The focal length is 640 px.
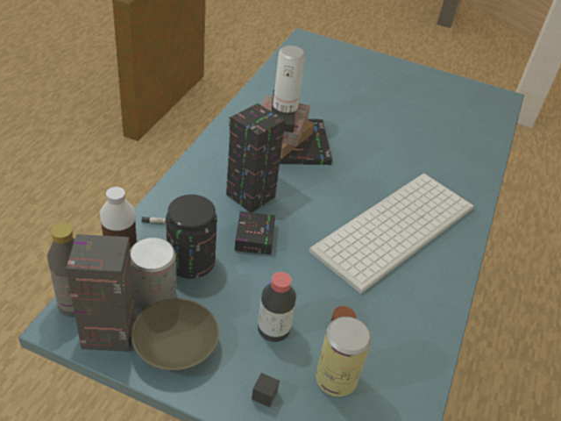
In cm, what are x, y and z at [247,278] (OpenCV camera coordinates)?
(-5.9, 12.1, 114.9)

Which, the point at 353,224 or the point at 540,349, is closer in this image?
the point at 353,224

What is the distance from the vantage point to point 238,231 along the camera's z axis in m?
1.192

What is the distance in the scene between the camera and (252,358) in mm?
1029

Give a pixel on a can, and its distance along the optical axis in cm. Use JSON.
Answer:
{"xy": [152, 271], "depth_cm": 100.0}

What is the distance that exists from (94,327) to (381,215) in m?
0.599

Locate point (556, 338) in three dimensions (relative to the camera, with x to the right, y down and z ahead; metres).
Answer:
(0.974, 0.454, 2.281)

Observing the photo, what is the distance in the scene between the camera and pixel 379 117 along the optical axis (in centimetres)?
156.3

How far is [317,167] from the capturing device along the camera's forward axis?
139.9cm

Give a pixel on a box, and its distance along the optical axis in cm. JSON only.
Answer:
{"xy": [102, 291], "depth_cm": 91.2}

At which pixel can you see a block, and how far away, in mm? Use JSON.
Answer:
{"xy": [265, 389], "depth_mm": 956}

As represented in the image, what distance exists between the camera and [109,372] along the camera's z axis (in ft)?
3.231

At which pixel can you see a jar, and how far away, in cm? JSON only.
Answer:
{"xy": [192, 234], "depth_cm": 105.5}

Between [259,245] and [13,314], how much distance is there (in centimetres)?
129.7

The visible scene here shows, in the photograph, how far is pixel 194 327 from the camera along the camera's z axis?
105.3cm

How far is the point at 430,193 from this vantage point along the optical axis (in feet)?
4.418

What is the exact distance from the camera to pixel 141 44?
8.484ft

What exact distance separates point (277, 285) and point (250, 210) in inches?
12.35

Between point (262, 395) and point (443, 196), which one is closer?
point (262, 395)

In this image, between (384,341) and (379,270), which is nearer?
(384,341)

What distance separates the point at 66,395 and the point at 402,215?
122.7 centimetres
